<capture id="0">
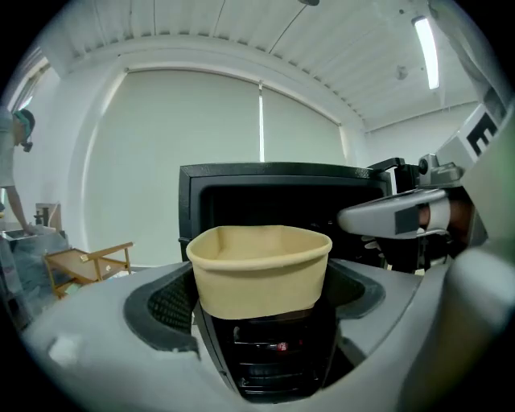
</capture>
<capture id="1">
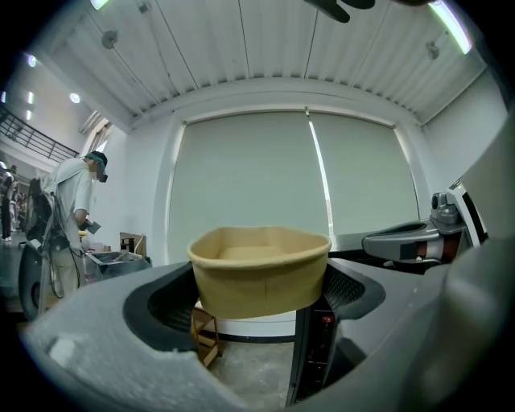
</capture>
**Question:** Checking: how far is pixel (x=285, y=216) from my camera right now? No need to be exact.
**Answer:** 1.2 m.

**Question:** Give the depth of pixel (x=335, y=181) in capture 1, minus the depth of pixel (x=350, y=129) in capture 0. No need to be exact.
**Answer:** -0.6 m.

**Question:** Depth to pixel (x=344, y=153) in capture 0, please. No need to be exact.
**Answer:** 2.0 m.

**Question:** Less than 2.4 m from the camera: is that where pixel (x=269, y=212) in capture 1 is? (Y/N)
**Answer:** Y.

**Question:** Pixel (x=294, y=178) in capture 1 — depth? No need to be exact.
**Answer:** 1.2 m.

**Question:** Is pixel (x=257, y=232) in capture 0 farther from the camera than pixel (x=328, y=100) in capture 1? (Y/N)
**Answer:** N.

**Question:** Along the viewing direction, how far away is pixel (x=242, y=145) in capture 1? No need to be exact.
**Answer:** 1.3 m.

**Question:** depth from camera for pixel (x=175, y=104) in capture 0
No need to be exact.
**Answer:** 0.8 m.

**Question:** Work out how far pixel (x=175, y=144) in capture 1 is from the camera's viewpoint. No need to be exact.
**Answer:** 1.3 m.

